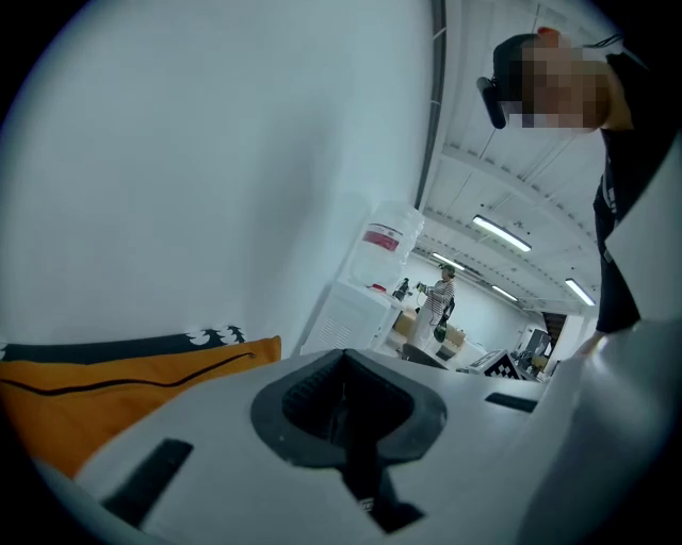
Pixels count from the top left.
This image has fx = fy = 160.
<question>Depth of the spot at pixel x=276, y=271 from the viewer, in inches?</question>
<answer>17.6</answer>
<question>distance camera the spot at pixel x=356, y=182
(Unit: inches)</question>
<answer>24.1</answer>
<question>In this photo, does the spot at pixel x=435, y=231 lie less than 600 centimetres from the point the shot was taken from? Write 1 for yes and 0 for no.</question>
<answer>1</answer>
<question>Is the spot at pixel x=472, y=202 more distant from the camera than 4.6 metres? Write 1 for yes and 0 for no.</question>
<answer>0</answer>
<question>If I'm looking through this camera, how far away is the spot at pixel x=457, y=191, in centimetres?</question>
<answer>222.6</answer>
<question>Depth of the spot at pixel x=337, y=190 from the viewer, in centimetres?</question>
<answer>52.1</answer>
